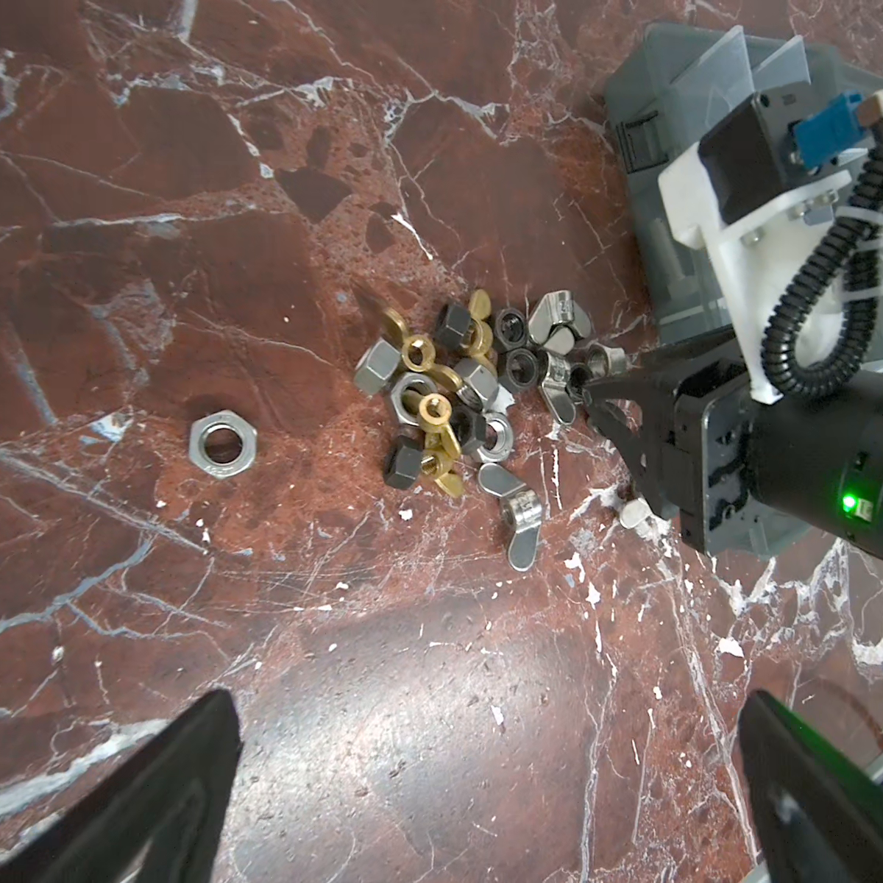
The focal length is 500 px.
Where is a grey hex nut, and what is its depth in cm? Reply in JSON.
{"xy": [376, 366], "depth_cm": 21.7}
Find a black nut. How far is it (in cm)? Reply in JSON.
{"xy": [405, 458], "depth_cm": 22.4}
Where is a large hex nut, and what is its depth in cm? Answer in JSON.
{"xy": [224, 421], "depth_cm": 19.8}
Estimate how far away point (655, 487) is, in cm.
22.2
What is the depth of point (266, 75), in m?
0.222
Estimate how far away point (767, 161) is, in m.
0.164
